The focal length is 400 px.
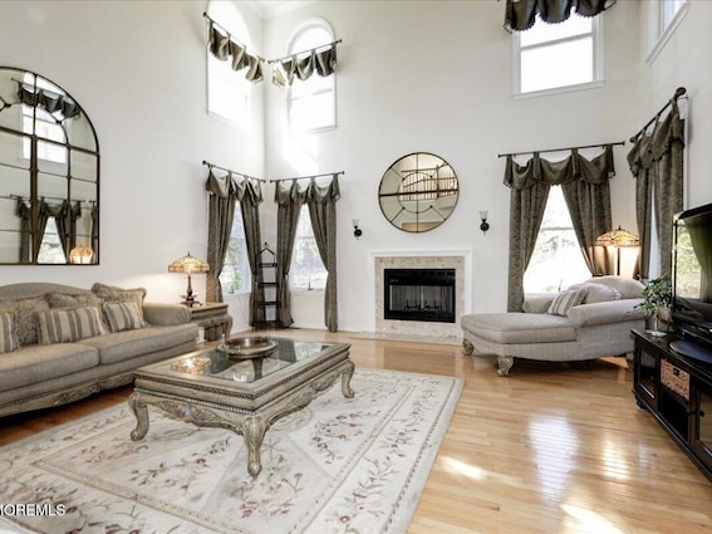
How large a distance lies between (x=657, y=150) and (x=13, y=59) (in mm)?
6150

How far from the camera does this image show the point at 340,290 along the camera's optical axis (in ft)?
21.8

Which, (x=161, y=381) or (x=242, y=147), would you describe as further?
(x=242, y=147)

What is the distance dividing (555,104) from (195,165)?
5.03m

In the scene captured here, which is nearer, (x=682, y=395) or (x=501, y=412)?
(x=682, y=395)

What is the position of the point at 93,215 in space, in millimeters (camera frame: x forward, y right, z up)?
(4176, -2806, 551)

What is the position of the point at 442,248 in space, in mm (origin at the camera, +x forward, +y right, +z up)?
(6028, 1287, 282)

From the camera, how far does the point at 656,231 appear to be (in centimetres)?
448

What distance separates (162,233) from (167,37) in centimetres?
256

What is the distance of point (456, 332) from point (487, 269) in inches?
40.4

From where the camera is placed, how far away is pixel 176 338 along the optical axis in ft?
12.9

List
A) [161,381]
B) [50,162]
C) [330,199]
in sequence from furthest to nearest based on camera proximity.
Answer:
[330,199], [50,162], [161,381]

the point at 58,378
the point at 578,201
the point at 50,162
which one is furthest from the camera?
the point at 578,201

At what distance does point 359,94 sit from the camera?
6494 millimetres

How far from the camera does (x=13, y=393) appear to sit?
2.67m

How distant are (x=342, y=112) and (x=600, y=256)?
4352 millimetres

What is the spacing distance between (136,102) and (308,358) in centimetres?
397

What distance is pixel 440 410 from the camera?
10.2 feet

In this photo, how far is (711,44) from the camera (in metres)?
3.31

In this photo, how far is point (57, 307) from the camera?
3525mm

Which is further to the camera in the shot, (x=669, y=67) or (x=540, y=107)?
(x=540, y=107)

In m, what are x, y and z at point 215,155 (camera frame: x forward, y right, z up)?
(5.94, -2.12, 1.68)

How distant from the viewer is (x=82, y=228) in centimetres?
408
